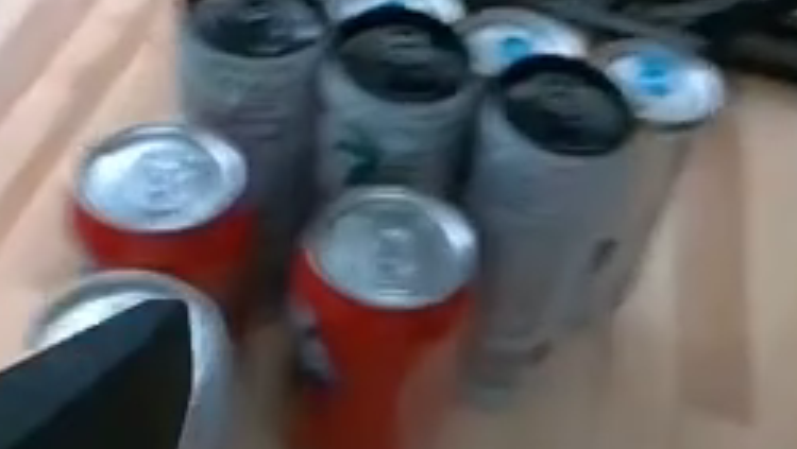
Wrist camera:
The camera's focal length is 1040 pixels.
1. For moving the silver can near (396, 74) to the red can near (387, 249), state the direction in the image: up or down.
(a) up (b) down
b
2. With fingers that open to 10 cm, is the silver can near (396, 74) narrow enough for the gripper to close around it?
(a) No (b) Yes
b
